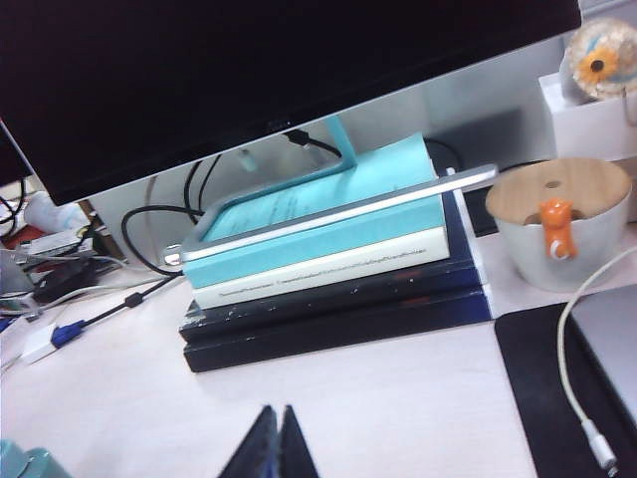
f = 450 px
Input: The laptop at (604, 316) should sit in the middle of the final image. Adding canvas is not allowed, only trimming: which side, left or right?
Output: left
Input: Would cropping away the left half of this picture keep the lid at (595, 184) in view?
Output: yes
